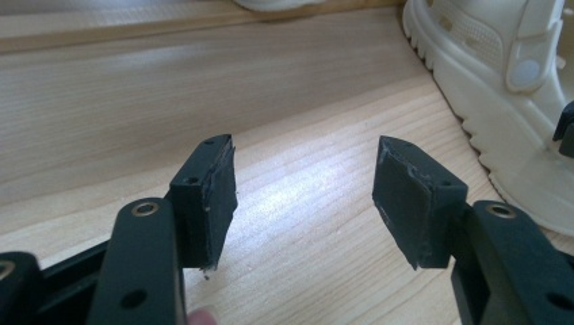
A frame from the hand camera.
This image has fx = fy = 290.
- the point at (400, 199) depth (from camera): 9.2 cm
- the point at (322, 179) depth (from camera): 16.8 cm
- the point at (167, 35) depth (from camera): 20.5 cm
